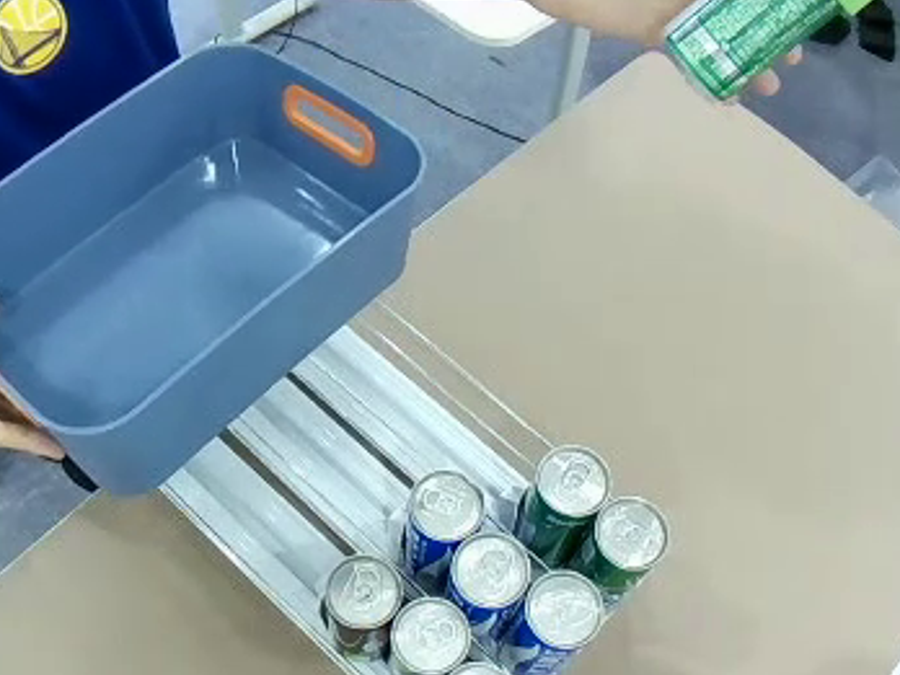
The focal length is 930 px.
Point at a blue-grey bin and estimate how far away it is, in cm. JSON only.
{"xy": [184, 246], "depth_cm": 65.3}
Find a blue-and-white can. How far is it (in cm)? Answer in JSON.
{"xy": [562, 616], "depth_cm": 57.8}
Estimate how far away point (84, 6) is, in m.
0.635
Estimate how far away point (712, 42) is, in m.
0.412
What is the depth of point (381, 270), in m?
0.607
